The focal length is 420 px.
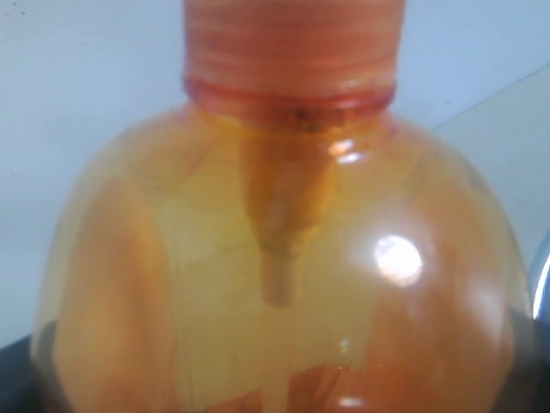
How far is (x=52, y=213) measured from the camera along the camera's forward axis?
1.370ft

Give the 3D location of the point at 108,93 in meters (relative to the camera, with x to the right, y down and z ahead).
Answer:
(-0.141, -0.080, 0.365)

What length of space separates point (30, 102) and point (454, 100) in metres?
0.375

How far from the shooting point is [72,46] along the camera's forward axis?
0.344 m

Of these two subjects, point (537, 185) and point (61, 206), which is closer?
point (537, 185)

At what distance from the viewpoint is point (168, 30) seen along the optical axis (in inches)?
13.54

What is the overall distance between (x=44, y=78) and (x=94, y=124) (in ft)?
0.170

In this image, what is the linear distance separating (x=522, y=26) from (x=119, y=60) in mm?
339

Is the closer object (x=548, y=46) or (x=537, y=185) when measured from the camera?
(x=537, y=185)

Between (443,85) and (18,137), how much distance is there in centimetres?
38.3

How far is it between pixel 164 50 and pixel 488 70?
282 mm

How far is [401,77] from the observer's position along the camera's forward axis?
0.381 meters

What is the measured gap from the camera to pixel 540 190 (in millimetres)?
291

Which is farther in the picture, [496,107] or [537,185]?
[496,107]

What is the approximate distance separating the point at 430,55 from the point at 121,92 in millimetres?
268

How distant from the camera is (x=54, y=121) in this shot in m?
0.374

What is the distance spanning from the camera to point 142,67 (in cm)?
35.6

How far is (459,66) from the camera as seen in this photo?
37.6cm

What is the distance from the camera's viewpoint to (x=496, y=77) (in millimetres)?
383

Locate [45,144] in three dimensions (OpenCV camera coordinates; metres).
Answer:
(-0.205, -0.039, 0.384)

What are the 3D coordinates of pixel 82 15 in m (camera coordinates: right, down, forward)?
(-0.149, -0.134, 0.333)
